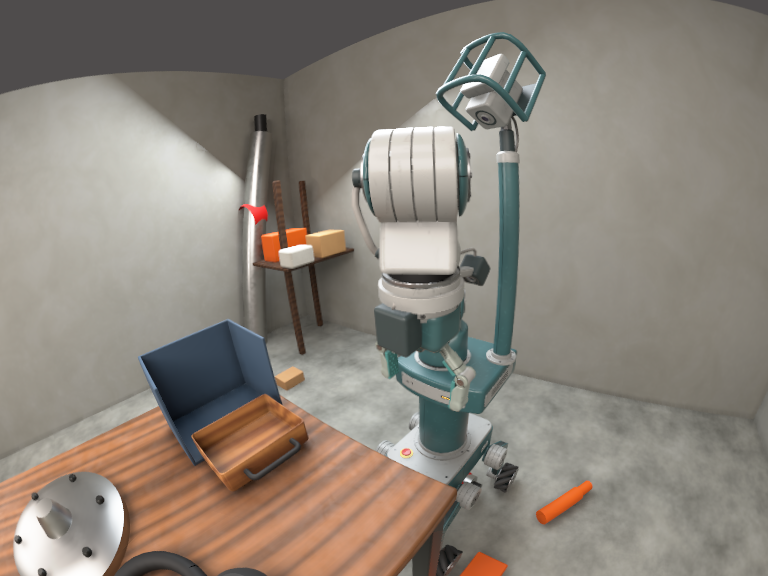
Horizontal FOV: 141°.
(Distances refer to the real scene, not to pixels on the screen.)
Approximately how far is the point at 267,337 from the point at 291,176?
64.53 inches

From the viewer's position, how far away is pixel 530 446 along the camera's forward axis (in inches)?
55.87

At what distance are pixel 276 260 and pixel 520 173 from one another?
6.207ft

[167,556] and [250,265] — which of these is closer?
[167,556]

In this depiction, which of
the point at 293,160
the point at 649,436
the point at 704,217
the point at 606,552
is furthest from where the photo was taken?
the point at 293,160

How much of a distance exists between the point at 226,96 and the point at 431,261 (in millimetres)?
3000

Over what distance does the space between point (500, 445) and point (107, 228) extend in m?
2.806

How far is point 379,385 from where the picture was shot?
6.972ft

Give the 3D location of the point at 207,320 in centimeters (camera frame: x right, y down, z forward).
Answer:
(-157.5, 29.0, 247.7)

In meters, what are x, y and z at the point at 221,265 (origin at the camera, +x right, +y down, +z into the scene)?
(-1.450, -0.201, 2.528)

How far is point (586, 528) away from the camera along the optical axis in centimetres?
86.3

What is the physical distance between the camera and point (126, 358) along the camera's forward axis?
187.5 centimetres

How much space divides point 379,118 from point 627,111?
1.718 metres

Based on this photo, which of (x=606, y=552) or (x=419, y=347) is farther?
(x=606, y=552)

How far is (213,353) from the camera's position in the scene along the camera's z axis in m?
0.752

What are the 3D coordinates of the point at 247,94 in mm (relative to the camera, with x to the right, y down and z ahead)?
(-1287, -1824, 2362)

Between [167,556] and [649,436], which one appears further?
[649,436]

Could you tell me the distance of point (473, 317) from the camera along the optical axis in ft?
7.145

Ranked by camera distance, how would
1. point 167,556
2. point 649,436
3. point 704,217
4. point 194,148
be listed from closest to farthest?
point 167,556
point 704,217
point 649,436
point 194,148

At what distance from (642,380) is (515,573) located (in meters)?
1.463

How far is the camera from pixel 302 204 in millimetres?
2731

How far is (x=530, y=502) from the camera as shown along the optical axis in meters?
1.086

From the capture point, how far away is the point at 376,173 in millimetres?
189
